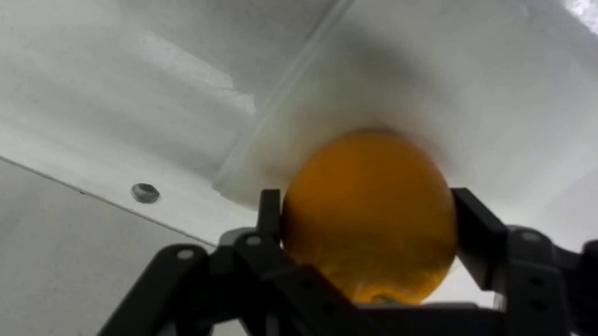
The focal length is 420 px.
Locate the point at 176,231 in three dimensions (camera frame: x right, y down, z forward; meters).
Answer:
(-0.060, 0.031, 0.207)

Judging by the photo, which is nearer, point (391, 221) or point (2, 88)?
point (391, 221)

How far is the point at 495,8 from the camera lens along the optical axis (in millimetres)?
136

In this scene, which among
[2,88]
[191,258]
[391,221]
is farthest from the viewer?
[2,88]

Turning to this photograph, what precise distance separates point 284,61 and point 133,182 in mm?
90

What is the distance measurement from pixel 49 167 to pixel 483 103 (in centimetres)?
18.1

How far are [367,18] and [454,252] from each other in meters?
0.083

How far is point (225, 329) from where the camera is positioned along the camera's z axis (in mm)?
191

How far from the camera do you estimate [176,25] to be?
5.57 inches

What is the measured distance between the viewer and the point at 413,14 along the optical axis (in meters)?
0.138

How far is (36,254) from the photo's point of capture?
6.36 inches

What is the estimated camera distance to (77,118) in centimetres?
16.6

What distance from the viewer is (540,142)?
0.168 meters

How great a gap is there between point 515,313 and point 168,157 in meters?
0.139

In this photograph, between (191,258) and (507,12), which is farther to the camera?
(507,12)

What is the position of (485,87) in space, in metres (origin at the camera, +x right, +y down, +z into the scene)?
(0.067, -0.029, 0.154)

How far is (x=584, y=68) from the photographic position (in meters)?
0.149

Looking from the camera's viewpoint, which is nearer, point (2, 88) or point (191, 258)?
point (191, 258)

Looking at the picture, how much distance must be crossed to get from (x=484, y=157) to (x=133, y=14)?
0.471ft

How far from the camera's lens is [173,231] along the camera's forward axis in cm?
20.4

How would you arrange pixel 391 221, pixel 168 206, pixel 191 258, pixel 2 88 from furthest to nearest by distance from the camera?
pixel 168 206 → pixel 2 88 → pixel 391 221 → pixel 191 258

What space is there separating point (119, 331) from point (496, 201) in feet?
0.530

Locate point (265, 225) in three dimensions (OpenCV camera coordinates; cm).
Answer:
(-1.1, 1.8, 13.2)
